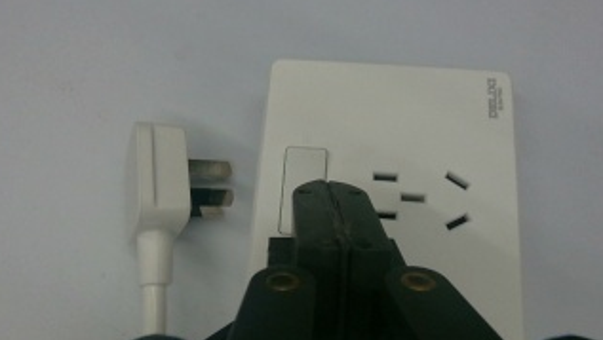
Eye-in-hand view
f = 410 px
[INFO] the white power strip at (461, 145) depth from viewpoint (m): 0.138
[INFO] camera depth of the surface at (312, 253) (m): 0.077
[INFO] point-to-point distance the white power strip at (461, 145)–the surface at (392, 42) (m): 0.061
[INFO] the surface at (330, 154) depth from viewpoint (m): 0.137
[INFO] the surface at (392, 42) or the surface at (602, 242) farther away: surface at (392, 42)
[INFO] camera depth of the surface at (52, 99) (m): 0.171
